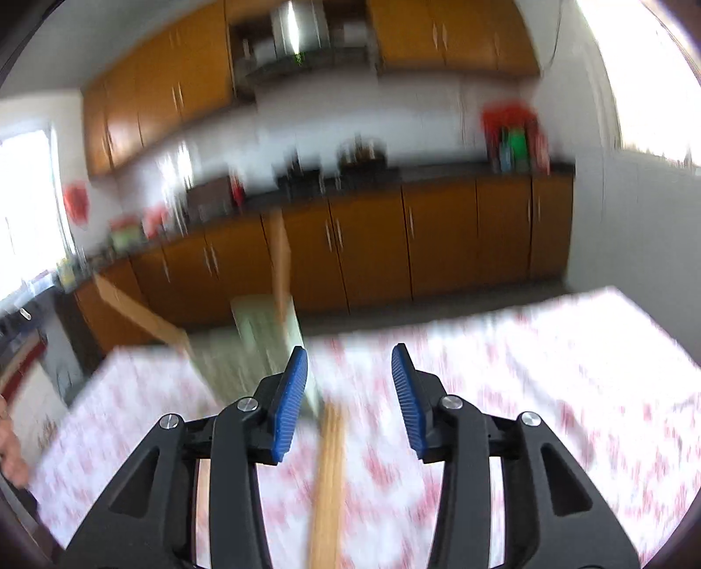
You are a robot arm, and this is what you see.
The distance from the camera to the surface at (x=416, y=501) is 0.196 meters.
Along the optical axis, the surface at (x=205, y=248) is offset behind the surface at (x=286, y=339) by 1.192 meters.
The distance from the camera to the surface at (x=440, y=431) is 0.070 meters.
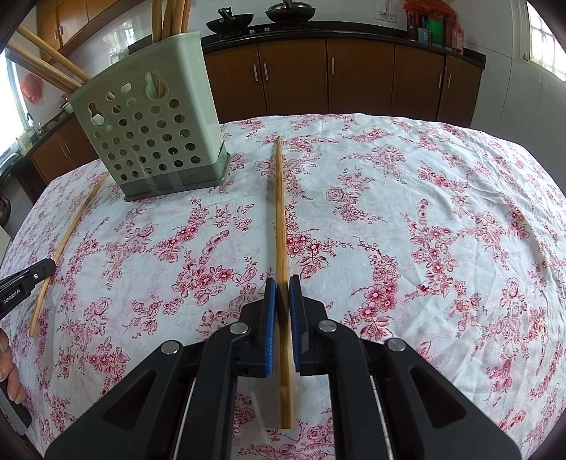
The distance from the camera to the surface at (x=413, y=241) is 0.141 meters.
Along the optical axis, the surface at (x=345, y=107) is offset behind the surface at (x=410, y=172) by 0.990 meters.
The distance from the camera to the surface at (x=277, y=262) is 0.140 meters.
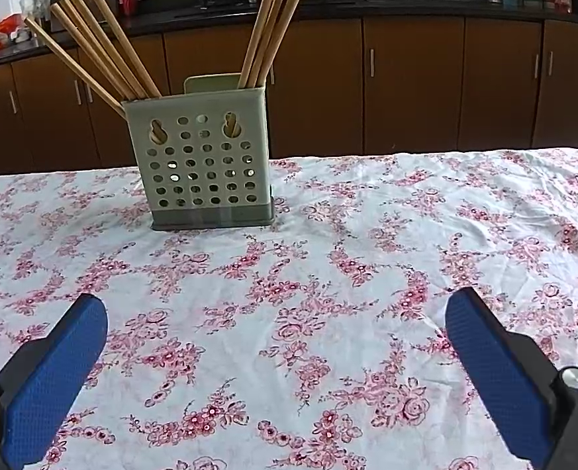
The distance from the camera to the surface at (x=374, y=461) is 0.206 meters.
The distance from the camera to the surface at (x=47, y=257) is 0.372 meters.
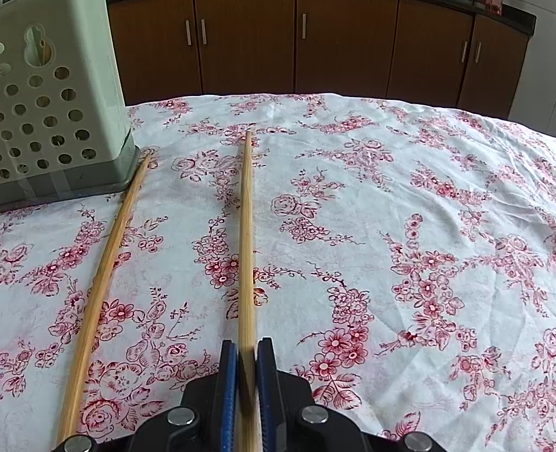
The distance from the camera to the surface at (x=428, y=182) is 0.225 meters.
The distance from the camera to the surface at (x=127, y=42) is 1.083 meters.
